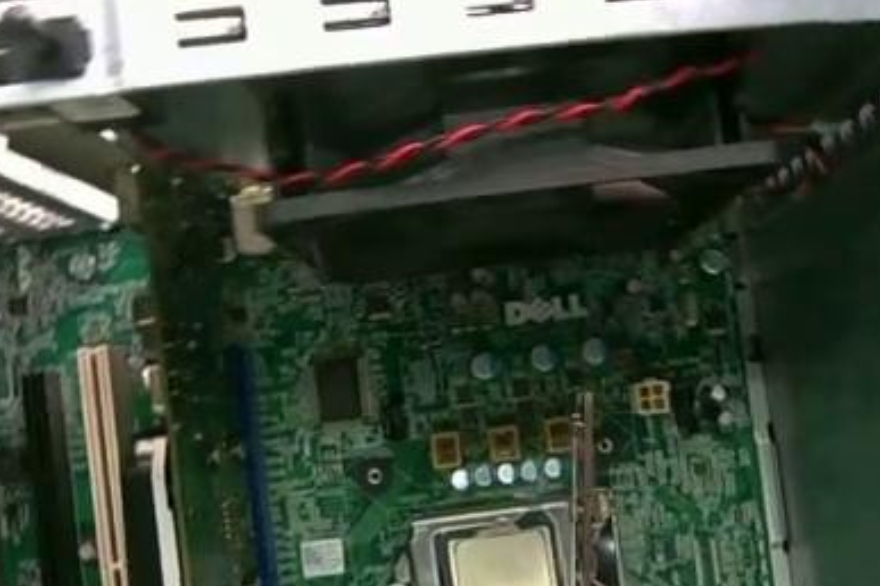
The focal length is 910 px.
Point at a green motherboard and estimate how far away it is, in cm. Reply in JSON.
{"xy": [374, 432], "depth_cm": 29.1}
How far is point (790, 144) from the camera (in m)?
0.235
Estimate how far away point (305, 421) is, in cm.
29.0
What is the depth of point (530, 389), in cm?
29.4
